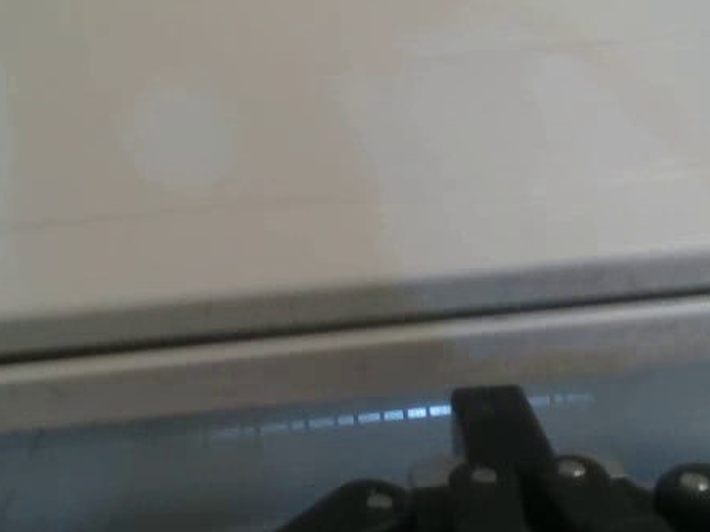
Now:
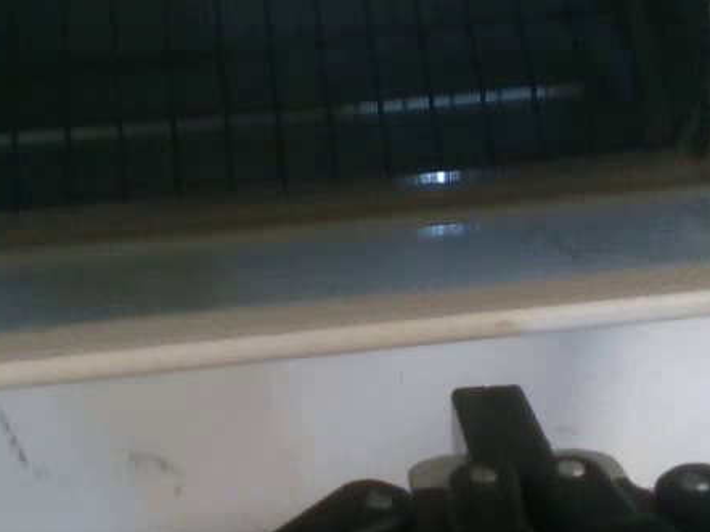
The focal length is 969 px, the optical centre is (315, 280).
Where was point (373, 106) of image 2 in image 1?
[397, 408]
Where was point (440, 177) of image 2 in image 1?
hidden
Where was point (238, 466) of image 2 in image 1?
out of view
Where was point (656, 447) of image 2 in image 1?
out of view
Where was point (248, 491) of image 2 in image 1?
out of view
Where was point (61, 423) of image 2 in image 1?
out of view
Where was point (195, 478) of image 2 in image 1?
out of view
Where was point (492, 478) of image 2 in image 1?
on the gripper
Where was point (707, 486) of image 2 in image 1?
on the gripper
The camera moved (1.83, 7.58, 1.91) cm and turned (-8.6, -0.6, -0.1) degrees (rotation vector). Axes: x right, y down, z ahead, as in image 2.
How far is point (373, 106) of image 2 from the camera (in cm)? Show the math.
In image 1: (397, 408)
Lens distortion: small
Corrected for the turn = (397, 408) rotated by (8.6, 0.6, 0.1) degrees = (406, 262)
Parallax in y = 262 − 106 = 156 px
Pixels from centre = 262 − 280 = -18 px
Depth = (focal length × move down − pixels from centre × move ahead) / parallax = (969 × 7.58 − (-18) × 1.91) / 156 = (7345.02 − (-34.38)) / 156 = 7379.4 / 156 = 47.3 cm
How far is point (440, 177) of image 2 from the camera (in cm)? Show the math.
In image 1: hidden, so can't triangulate
Estimated depth ≈ 46.5 cm
